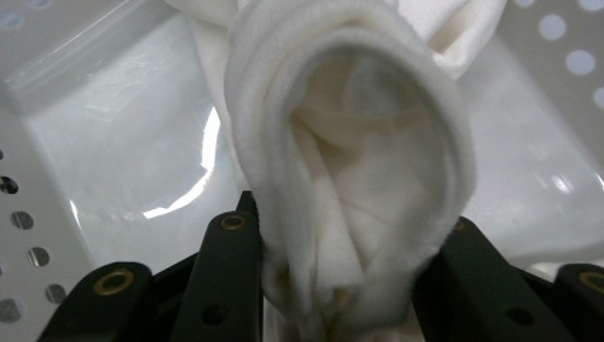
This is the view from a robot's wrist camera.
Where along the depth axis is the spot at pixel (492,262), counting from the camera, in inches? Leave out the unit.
2.5
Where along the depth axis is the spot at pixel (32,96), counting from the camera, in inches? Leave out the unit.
5.6
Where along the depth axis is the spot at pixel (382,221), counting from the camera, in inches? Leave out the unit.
2.9
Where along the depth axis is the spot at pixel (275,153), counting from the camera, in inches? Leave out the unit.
2.4
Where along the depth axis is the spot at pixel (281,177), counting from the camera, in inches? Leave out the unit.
2.5
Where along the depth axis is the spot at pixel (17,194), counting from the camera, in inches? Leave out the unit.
4.6
